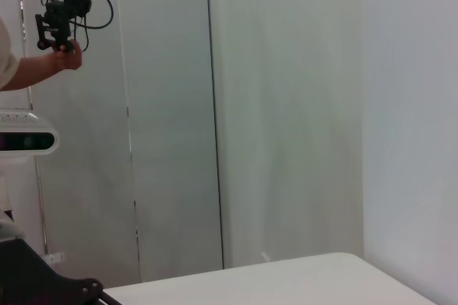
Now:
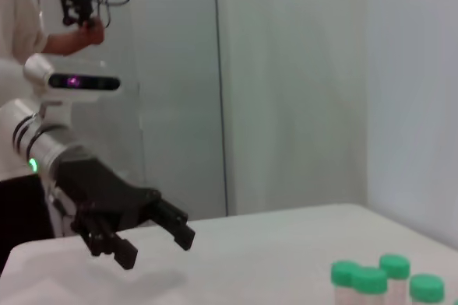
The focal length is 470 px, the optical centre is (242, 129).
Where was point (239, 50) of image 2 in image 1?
[231, 72]
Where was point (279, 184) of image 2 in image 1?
[274, 216]
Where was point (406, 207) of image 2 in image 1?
[412, 262]
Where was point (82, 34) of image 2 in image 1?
[58, 58]
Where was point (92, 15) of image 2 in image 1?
[69, 39]
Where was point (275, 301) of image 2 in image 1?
out of view
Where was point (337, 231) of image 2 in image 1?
[332, 292]
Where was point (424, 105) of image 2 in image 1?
[430, 145]
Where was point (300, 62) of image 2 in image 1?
[293, 86]
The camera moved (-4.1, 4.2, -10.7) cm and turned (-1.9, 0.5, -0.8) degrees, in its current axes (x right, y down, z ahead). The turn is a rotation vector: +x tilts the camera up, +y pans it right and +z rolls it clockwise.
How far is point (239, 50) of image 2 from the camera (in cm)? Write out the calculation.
Same point in image 1: (231, 72)
Lens distortion: small
Without the rotation = (231, 72) rotated by (1.9, -0.5, 0.8) degrees = (228, 56)
Shift in x = 228 - 239 = -11 px
Pixels from centre = 228 - 242 = -14 px
Depth = (focal length × move right - pixels from centre × move ahead) / shift = (470 × (-4.1) - (-14) × (-10.7)) / (-11) = (-1927 - 149.8) / (-11) = -2076.8 / (-11) = 188.8 cm
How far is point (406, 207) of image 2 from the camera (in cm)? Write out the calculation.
Same point in image 1: (412, 262)
Lens distortion: small
Without the rotation = (412, 262) rotated by (1.9, -0.5, 0.8) degrees = (404, 247)
Shift in y = 247 - 207 = 40 px
Pixels from centre = 247 - 129 = 118 px
Depth = (focal length × move down - pixels from centre × move ahead) / shift = (470 × 4.2 - 118 × (-10.7)) / 40 = (1974 - (-1262.6)) / 40 = 3236.6 / 40 = 80.9 cm
